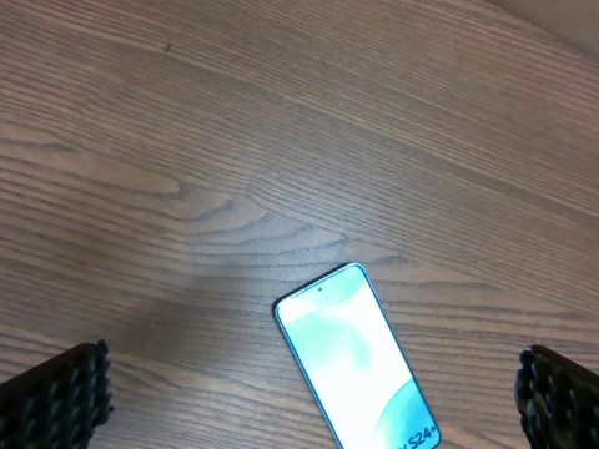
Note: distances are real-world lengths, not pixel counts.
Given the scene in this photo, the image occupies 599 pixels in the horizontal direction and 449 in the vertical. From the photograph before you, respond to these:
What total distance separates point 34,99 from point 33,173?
51 mm

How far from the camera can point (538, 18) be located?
14.91 inches

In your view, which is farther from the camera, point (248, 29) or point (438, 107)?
point (438, 107)

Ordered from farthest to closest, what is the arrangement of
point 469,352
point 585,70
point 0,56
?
point 585,70 > point 469,352 > point 0,56

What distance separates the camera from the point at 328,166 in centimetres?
31.8

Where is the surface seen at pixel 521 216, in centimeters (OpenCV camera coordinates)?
(19.7, -0.7, 35.9)

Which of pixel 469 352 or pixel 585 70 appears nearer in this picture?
pixel 469 352

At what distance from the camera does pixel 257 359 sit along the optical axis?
291mm

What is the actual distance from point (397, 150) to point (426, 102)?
5.2cm

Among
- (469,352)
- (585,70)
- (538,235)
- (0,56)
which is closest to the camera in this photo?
(0,56)

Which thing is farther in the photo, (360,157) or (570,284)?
(570,284)

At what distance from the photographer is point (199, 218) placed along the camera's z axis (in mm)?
290

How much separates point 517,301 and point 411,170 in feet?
0.486

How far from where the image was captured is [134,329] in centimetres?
27.3

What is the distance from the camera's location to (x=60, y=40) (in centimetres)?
27.9

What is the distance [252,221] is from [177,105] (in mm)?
100

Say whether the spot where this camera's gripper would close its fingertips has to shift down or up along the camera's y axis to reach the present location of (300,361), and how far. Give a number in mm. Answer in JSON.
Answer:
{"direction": "down", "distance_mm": 65}

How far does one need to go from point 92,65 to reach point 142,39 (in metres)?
0.040

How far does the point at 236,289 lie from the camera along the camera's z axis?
29.2 cm

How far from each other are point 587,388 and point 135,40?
1.056 ft

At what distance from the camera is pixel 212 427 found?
0.279 metres

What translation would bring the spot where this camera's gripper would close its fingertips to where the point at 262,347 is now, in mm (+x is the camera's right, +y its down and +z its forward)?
(-26, 55, 197)

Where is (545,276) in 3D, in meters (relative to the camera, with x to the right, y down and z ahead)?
(0.220, 0.046, 0.359)

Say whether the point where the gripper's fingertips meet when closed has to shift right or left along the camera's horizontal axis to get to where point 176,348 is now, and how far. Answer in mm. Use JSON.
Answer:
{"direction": "left", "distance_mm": 84}

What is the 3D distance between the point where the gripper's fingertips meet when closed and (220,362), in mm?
207

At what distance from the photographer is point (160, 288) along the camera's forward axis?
10.99 inches

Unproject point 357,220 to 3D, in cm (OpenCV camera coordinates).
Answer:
(4.6, -0.3, 32.0)
